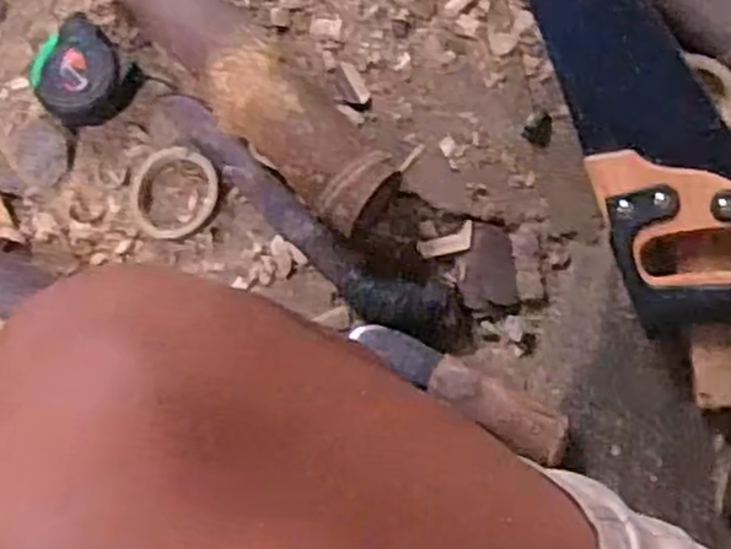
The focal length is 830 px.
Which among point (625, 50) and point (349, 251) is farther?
point (349, 251)

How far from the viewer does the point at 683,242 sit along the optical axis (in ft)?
1.887

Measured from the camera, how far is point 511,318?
0.673 metres

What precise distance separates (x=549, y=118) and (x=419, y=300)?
7.22 inches

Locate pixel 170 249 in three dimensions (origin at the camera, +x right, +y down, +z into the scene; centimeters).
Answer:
(-16.2, -2.2, 72.5)

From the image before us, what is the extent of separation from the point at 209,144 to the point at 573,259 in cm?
31.9

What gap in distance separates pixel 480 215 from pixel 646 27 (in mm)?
193

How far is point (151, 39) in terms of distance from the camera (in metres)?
0.740

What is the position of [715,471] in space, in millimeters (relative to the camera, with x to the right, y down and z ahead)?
(265, 148, 612)

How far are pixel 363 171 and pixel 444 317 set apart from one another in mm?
137

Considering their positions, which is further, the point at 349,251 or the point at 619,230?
the point at 349,251

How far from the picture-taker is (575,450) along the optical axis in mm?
649

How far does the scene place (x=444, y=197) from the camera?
2.226ft

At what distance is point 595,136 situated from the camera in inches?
24.11

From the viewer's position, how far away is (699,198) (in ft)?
1.860

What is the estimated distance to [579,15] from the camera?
611 millimetres

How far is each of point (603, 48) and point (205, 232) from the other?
35.8 centimetres

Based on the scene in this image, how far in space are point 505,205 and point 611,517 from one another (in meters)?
0.361

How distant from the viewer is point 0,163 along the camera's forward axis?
76.3 cm

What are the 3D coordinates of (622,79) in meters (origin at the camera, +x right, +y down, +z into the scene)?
(0.194, -0.147, 0.608)
